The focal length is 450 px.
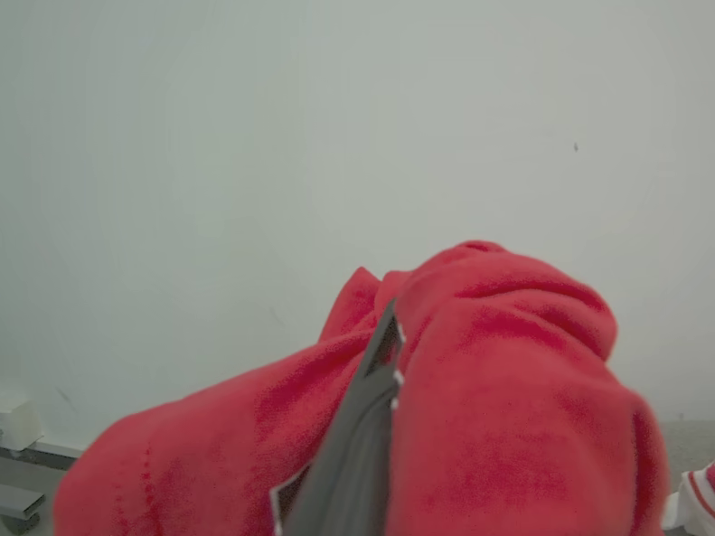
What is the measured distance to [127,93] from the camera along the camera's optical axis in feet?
2.070

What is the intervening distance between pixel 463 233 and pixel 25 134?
0.663 metres

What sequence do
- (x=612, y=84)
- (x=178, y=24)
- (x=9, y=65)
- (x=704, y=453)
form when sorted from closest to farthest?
1. (x=704, y=453)
2. (x=612, y=84)
3. (x=178, y=24)
4. (x=9, y=65)

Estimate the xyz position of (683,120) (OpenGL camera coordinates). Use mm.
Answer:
(333, 154, -406)

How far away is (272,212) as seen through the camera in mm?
608

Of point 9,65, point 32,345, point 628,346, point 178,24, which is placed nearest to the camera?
point 628,346

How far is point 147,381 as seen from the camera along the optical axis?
2.591 ft

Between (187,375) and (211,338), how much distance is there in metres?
0.095

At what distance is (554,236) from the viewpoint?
48.7 cm

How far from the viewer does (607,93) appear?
0.426m

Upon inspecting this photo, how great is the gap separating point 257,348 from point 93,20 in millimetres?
486

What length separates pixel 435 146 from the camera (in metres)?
0.507

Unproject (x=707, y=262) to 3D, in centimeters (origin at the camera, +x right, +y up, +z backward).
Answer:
(38.8, 0.7, -43.4)

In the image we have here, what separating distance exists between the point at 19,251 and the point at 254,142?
493 mm

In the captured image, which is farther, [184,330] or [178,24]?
[184,330]

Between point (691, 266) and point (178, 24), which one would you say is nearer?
point (691, 266)

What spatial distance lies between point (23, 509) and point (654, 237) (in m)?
1.014

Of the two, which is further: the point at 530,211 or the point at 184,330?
the point at 184,330

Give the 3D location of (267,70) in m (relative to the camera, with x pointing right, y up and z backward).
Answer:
(-0.108, 0.236, -0.552)

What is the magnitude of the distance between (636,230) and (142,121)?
25.35 inches

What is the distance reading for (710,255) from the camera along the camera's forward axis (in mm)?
430

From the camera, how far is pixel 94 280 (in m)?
0.757

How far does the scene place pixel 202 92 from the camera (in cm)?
59.0
